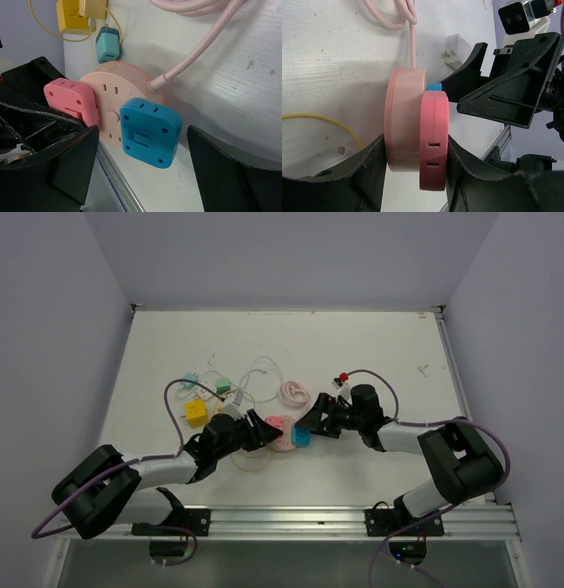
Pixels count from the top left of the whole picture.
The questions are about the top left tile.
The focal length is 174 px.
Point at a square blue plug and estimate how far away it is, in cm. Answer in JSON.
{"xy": [150, 133], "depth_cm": 14.3}
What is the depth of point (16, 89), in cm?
21.1
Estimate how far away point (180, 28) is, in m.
0.169
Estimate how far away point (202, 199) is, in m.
0.110
